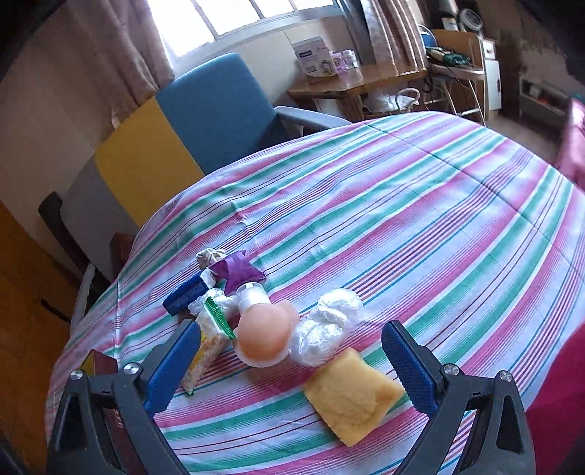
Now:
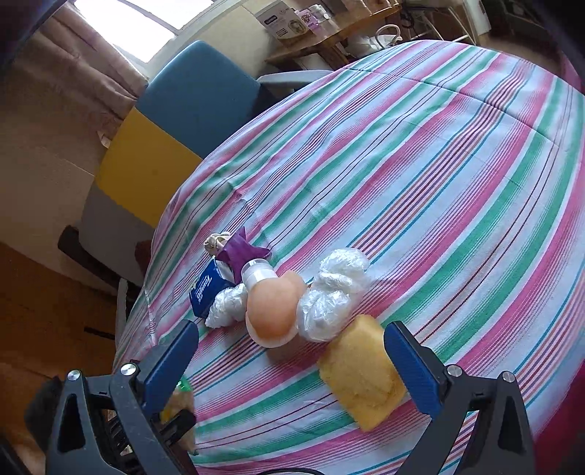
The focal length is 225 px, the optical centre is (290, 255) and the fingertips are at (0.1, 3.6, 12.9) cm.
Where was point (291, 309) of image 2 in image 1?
[284, 334]
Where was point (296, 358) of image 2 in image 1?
[277, 381]
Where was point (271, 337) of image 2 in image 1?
[260, 357]
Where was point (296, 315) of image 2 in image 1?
[289, 340]
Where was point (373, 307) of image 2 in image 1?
[358, 343]
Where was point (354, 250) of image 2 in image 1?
[351, 292]
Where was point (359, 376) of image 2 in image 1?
[345, 398]
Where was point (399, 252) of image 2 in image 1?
[385, 301]
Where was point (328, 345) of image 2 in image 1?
[316, 371]
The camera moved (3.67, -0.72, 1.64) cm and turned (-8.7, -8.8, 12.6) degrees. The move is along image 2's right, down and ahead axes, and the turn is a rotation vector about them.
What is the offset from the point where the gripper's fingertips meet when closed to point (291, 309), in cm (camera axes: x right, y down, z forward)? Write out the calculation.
In image 1: (284, 334)
Lens distortion: small
Corrected for the turn = (284, 334) rotated by (8.7, 8.8, -12.6) degrees = (331, 294)
Disparity in x = 331 − 291 = 40 px
Pixels from centre = 331 − 290 = 41 px
Depth = (focal length × move right − pixels from centre × move ahead) ÷ disparity = (225 × 3.67 − 41 × 1.64) ÷ 40 = (825.75 − 67.24) ÷ 40 = 758.51 ÷ 40 = 19.0 cm
Right of the camera = (x − centre x) × depth ÷ focal length = (291 − 290) × 19.0 ÷ 225 = 0.1 cm
Down from the camera = (y − centre y) × depth ÷ focal length = (309 − 255) × 19.0 ÷ 225 = 4.6 cm
Offset = (right, down, depth) − fingertips = (0.1, 4.6, 19.0) − (0.1, 3.6, 12.9) = (0.0, 1.0, 6.1) cm
Between the fingers? no
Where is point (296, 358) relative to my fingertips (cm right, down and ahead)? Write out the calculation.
In image 1: (277, 381)
Lens distortion: significant, but it mostly cancels in the depth
Corrected for the turn = (277, 381) rotated by (8.7, 8.8, -12.6) degrees = (334, 337)
Disparity in x = 334 − 296 = 38 px
Pixels from centre = 334 − 290 = 44 px
Depth = (focal length × move right − pixels from centre × move ahead) ÷ disparity = (225 × 3.67 − 44 × 1.64) ÷ 38 = (825.75 − 72.16) ÷ 38 = 753.59 ÷ 38 = 19.8 cm
Right of the camera ≈ 0.5 cm
Down from the camera ≈ 9.9 cm
Offset = (right, down, depth) − fingertips = (0.5, 9.9, 19.8) − (0.1, 3.6, 12.9) = (0.4, 6.3, 6.9) cm
Between the fingers? no
